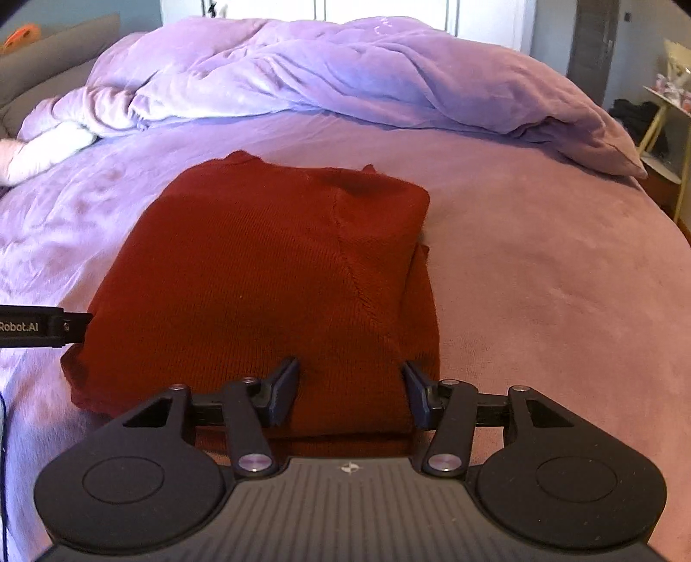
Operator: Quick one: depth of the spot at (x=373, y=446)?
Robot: The spot at (x=373, y=446) sits about 112 mm away.
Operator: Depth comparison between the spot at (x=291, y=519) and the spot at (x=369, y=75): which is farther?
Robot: The spot at (x=369, y=75) is the farther one.
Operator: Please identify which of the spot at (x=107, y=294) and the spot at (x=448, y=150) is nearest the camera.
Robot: The spot at (x=107, y=294) is nearer.
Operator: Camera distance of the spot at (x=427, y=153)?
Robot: Maybe 378 mm.
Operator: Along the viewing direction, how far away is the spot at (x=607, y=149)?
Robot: The depth is 340 mm.
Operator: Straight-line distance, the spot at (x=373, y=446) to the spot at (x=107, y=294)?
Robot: They're about 175 mm apart.
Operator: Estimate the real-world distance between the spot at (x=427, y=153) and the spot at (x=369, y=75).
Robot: Somewhere around 192 mm.
